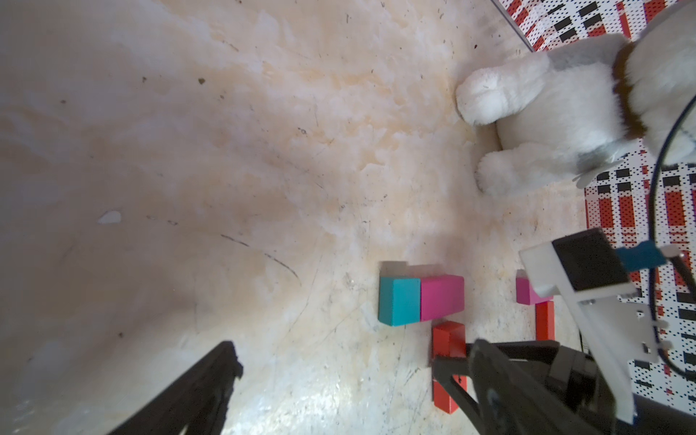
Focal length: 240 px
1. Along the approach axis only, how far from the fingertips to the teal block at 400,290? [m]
0.068 m
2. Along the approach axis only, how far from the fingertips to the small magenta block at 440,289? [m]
0.089 m
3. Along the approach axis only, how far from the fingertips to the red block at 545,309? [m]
0.185 m
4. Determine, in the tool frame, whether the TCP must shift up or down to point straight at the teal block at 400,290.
down
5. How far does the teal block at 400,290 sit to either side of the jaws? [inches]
right: 1.4 in
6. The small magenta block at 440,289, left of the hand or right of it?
right
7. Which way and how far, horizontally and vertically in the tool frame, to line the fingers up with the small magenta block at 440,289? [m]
right: 0.073 m, down: 0.051 m
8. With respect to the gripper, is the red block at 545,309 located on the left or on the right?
right
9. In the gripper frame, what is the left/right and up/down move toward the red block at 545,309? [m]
right: 0.270 m, down: 0.174 m
